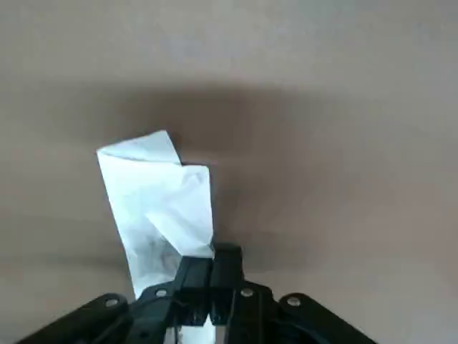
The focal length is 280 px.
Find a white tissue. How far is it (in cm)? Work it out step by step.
Position in the image: (158, 196)
Edges: (116, 223), (209, 197)
Apparent span = sqrt((209 - 116)**2 + (223 - 197)**2) = 97 px
Physical span ~ 5.8 cm
Distance from the camera = focal length * physical span / apparent span = 280 * 5.8 / 97 = 16.7 cm
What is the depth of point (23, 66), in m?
0.130
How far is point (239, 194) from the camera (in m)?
0.158
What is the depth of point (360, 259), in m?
0.178
